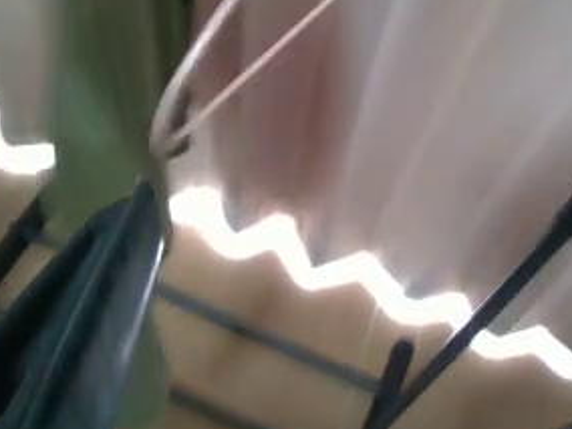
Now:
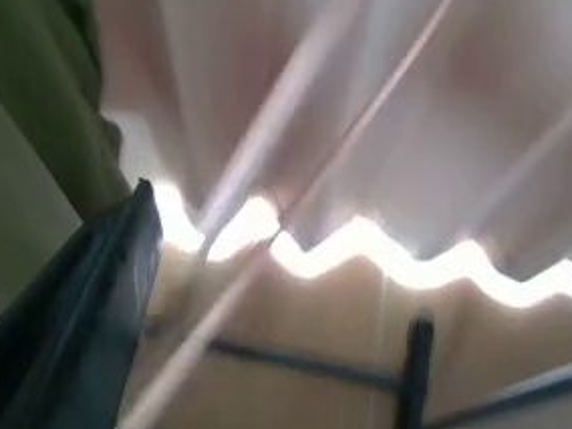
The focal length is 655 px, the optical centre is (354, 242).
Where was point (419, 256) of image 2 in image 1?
[410, 292]
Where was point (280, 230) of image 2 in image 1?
[298, 244]
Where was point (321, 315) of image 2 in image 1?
[316, 321]
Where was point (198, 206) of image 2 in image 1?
[237, 207]
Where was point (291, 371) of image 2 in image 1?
[280, 360]
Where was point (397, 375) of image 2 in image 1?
[375, 380]
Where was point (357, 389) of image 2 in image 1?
[334, 389]
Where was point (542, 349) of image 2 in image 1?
[508, 396]
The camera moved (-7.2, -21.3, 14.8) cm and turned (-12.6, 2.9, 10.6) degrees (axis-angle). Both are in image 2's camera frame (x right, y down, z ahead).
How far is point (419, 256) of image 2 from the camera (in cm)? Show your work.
Same point in image 1: (410, 292)
Lens distortion: small
With the camera's turn undone = (410, 292) rotated by (12.6, -2.9, -10.6) degrees = (372, 140)
Shift in y = 140 − 256 = -116 px
Pixels from centre = 140 − 242 = -102 px
Depth = (focal length × move down − pixels from centre × move ahead) / shift = (655 × (-21.3) − (-102) × 14.8) / (-116) = (-13951.5 − (-1509.6)) / (-116) = -12441.9 / (-116) = 107.3 cm
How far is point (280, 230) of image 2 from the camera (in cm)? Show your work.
Same point in image 1: (298, 244)
Lens distortion: small
With the camera's turn undone = (298, 244) rotated by (12.6, -2.9, -10.6) degrees = (251, 112)
Shift in y = 112 − 230 = -118 px
Pixels from centre = 112 − 242 = -130 px
Depth = (focal length × move down − pixels from centre × move ahead) / shift = (655 × (-21.3) − (-130) × 14.8) / (-118) = (-13951.5 − (-1924)) / (-118) = -12027.5 / (-118) = 101.9 cm
